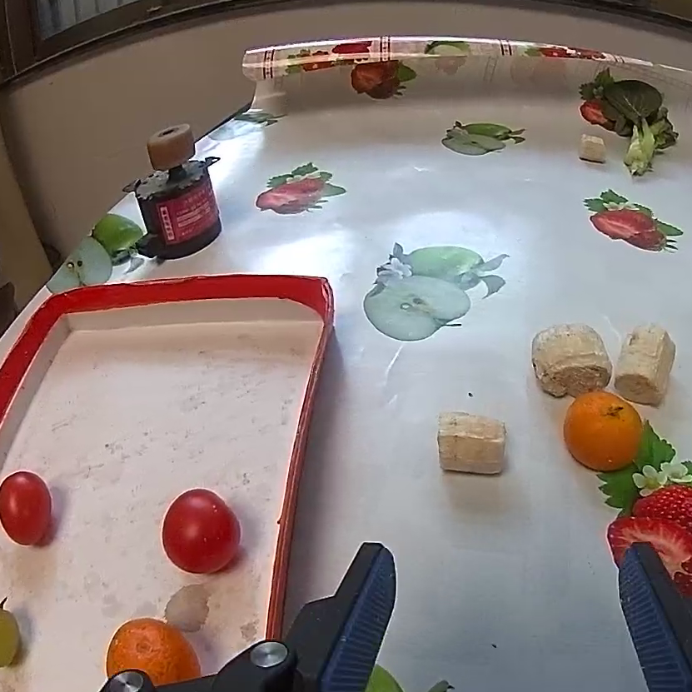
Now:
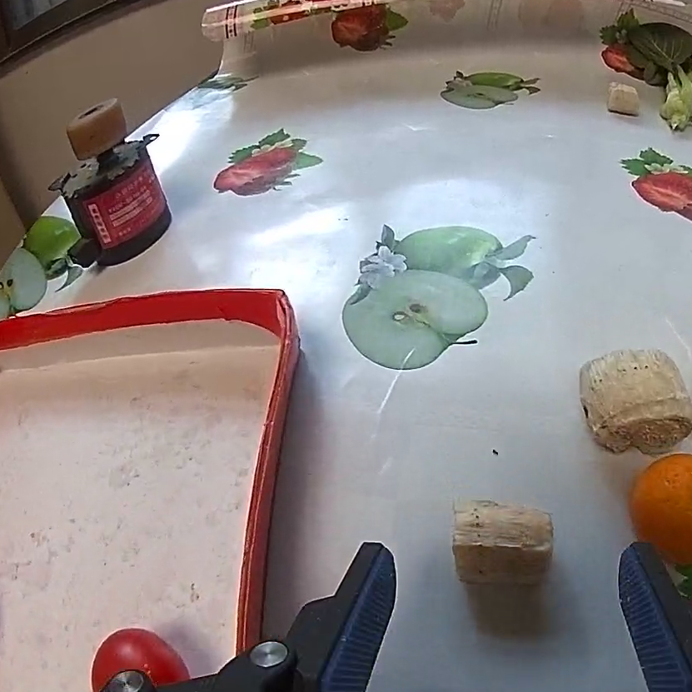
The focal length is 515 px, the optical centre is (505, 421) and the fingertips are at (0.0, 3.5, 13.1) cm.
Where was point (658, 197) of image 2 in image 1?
[610, 228]
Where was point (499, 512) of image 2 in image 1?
[469, 418]
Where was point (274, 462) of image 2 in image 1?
[315, 390]
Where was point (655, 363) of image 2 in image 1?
[582, 332]
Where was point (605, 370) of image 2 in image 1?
[548, 337]
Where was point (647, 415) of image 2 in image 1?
[574, 364]
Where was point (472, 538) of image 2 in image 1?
[451, 431]
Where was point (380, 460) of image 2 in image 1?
[388, 397]
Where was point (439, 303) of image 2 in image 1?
[434, 299]
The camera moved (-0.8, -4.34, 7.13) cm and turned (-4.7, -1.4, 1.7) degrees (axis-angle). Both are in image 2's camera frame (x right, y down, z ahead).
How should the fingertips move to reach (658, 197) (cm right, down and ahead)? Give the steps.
In image 1: (610, 228)
Lens distortion: too large to triangulate
Depth ≈ 27.5 cm
Right of the camera ≈ 9.0 cm
Down from the camera ≈ -13.3 cm
From the fingertips = (right, down, depth) - fingertips = (9.0, -13.3, 27.5) - (0.0, 3.5, 13.1) = (9.0, -16.8, 14.4) cm
Between the fingers? no
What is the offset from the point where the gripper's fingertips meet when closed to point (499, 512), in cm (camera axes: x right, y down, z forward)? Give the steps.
In image 1: (469, 418)
Lens distortion: small
Corrected for the turn = (469, 418) rotated by (4.7, 1.4, -1.7) degrees = (481, 377)
Disparity in y = 377 - 512 = -135 px
Pixels from centre = 377 - 421 = -44 px
Depth = (focal length * move down - pixels from centre * move ahead) / disparity = (515 * (-4.34) - (-44) * 7.13) / (-135) = (-2235.1 - (-313.72)) / (-135) = -1921.38 / (-135) = 14.2 cm
Right of the camera = (x - centre x) * depth / focal length = (499 - 505) * 14.2 / 515 = -0.2 cm
Down from the camera = (y - centre y) * depth / focal length = (512 - 421) * 14.2 / 515 = 2.5 cm
From the fingertips = (right, down, depth) - fingertips = (-0.2, 2.5, 14.2) - (0.0, 3.5, 13.1) = (-0.2, -1.0, 1.1) cm
Between the fingers? maybe
